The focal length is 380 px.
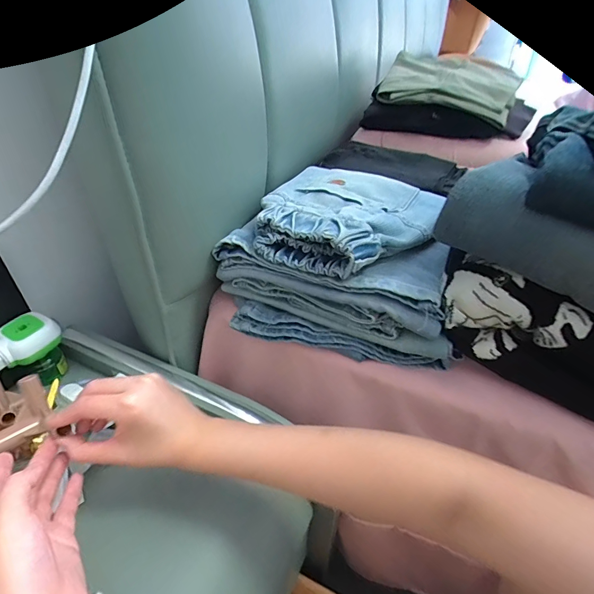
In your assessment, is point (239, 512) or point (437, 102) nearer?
point (239, 512)

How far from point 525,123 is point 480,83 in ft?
0.36

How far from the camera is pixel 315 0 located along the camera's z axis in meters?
0.55

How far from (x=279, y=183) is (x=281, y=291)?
0.19m

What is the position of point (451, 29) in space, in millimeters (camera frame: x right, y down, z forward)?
(835, -1442, 2065)

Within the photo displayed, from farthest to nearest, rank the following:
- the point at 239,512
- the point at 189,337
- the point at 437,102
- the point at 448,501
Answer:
the point at 437,102 > the point at 189,337 > the point at 239,512 > the point at 448,501

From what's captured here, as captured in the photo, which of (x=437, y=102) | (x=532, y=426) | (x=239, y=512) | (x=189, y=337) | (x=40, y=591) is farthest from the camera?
(x=437, y=102)

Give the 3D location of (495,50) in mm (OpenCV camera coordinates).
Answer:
(1000, -1243, 1926)

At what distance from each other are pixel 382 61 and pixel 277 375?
0.80 meters

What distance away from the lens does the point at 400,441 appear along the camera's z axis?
0.924 ft

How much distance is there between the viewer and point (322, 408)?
0.45m

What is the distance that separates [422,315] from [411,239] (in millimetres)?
86

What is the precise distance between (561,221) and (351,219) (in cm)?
17.0

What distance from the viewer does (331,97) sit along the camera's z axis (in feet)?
2.21

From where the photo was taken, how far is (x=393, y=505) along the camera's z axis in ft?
0.88

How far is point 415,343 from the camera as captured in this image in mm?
371

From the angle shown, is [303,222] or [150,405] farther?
[303,222]

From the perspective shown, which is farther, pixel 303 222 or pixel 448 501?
pixel 303 222

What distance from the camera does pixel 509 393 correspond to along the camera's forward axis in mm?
367

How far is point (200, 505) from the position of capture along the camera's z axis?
40.0cm

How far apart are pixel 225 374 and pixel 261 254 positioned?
18.2 cm

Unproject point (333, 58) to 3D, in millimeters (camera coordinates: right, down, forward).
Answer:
(61, -395, 632)

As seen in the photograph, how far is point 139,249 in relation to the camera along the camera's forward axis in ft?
1.24
